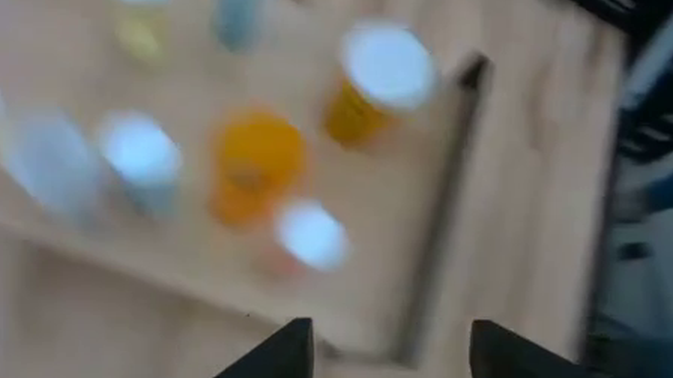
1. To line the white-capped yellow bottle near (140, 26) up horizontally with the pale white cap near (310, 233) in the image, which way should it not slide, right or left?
Left.
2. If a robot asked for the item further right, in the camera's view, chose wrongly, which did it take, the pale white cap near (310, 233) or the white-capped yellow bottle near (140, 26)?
The white-capped yellow bottle.
